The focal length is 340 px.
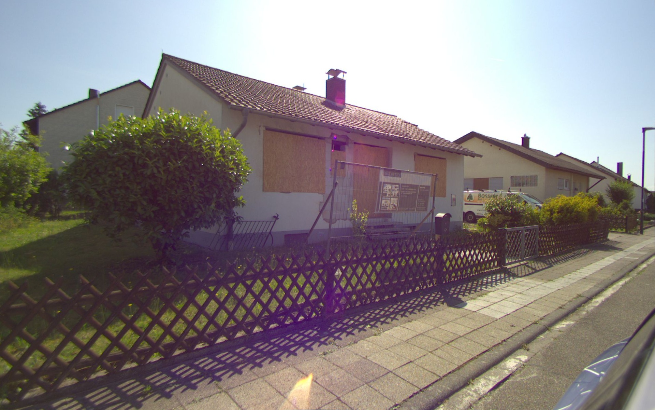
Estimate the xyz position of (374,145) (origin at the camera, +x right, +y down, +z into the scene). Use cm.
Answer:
(182, -189, 1204)

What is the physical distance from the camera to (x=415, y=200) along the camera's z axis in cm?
783

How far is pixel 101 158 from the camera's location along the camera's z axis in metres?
4.95

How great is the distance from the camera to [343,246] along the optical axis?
8.45 m

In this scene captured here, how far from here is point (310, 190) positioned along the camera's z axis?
32.6 ft

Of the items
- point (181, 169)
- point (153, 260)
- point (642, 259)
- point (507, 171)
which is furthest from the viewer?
point (507, 171)

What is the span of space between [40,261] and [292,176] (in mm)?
5724

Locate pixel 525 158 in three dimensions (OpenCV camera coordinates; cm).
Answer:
(1422, -288, 2384)

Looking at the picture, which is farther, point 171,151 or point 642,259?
point 642,259

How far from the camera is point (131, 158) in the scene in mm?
5069

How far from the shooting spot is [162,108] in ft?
17.6

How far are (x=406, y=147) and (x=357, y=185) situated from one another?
109 inches

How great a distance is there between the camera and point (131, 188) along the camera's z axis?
4879 millimetres

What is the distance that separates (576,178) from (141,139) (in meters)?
33.8

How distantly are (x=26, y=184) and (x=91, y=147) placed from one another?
10.5 ft

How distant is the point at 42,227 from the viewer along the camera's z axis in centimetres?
1272

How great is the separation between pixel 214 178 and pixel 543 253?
28.0 feet

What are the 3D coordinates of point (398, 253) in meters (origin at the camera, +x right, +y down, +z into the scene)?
(1.72, 1.15, 7.68)

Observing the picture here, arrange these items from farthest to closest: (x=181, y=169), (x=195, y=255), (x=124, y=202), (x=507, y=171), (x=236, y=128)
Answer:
(x=507, y=171), (x=236, y=128), (x=195, y=255), (x=181, y=169), (x=124, y=202)

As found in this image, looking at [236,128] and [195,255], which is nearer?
[195,255]

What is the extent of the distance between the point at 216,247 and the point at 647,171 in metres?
20.6

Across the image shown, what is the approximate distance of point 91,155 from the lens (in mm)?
4898

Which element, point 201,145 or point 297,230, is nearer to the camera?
point 201,145
